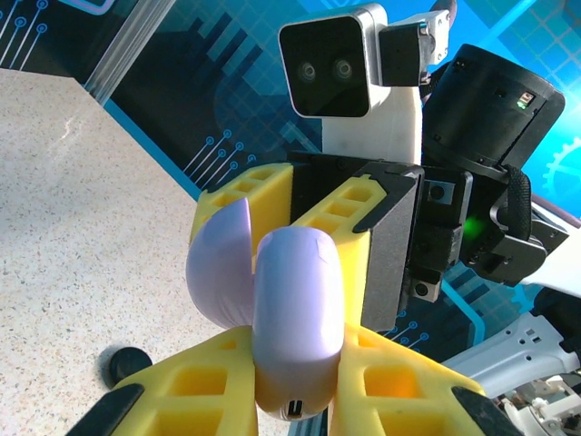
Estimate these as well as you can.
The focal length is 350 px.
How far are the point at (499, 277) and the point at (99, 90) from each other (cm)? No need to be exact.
That's roughly 81 centimeters.

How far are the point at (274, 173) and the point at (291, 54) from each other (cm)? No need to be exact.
That's roughly 5 centimeters.

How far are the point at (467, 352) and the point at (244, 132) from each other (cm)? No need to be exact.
That's roughly 55 centimeters.

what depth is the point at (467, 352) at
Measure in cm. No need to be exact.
About 44 centimeters.

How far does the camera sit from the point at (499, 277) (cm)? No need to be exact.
25 centimeters, roughly.

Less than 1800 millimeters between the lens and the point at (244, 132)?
Yes.

